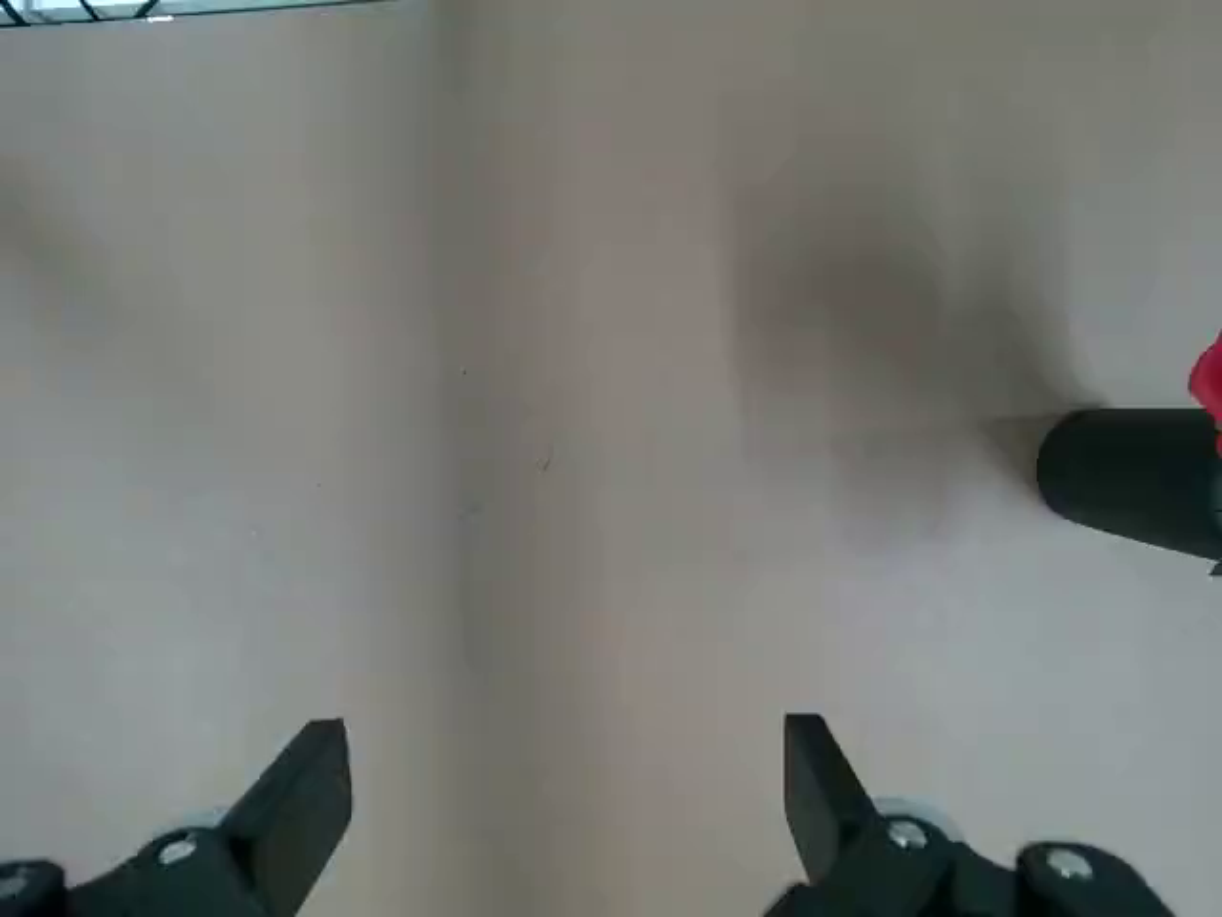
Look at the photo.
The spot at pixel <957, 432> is 0 centimeters above the table.
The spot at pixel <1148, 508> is 13 centimeters above the table.
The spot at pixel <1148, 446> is 12 centimeters above the table.
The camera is 61 centimeters above the table.
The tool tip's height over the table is 46 centimeters.
